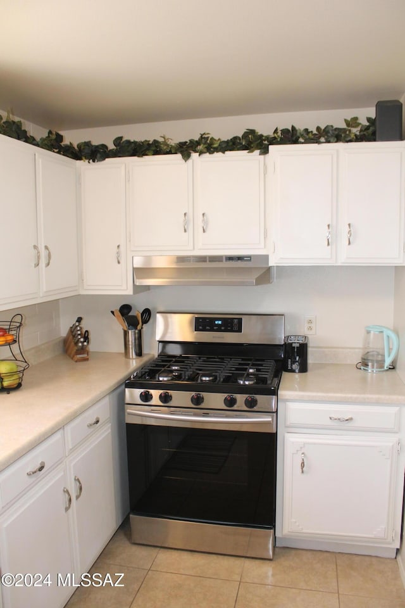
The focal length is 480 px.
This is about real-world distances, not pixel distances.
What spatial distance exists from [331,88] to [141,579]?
2729 mm

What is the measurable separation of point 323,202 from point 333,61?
28.2 inches

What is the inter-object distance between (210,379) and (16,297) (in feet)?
3.55

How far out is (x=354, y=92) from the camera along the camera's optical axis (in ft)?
8.71

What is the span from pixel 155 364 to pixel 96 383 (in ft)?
1.52

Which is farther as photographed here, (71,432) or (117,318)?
(117,318)

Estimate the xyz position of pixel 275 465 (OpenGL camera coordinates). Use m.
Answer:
(0.38, -0.84, -2.54)

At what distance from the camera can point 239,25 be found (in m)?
1.87

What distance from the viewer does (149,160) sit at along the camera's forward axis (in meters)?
2.86

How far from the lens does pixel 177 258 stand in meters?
2.89

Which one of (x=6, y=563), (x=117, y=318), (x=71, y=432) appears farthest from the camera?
(x=117, y=318)

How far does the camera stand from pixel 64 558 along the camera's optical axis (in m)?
2.14

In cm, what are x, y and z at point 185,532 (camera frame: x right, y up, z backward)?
(-10, -125, -265)

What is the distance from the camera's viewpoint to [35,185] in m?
2.53

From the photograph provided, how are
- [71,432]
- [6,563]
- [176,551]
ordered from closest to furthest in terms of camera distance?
1. [6,563]
2. [71,432]
3. [176,551]

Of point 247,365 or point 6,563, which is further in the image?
point 247,365

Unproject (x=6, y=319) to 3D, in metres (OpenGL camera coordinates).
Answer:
(-1.15, -0.09, -2.83)

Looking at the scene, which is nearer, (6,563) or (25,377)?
(6,563)

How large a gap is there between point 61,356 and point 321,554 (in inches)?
79.1

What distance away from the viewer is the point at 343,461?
2.54 metres

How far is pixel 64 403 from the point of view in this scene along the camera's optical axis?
2.28 meters

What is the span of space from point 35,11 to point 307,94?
150 cm

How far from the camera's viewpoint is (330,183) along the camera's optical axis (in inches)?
105
